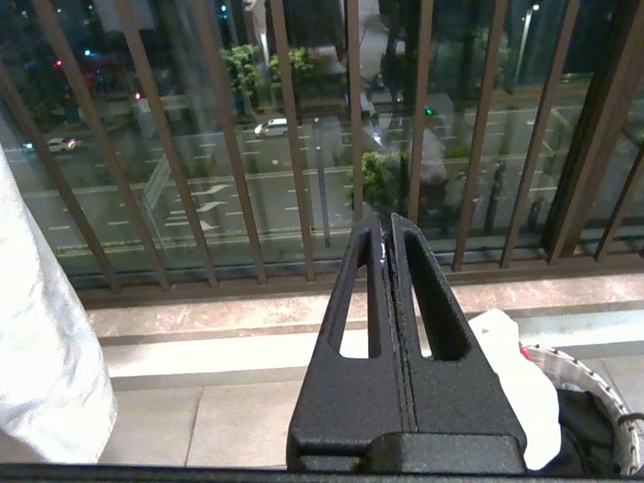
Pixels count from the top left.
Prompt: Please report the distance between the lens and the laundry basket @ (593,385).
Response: around 0.859 m

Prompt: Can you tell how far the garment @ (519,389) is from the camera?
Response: around 0.759 m

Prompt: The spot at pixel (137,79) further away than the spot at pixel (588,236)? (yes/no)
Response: no

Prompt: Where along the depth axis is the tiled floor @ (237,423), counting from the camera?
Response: around 1.224 m

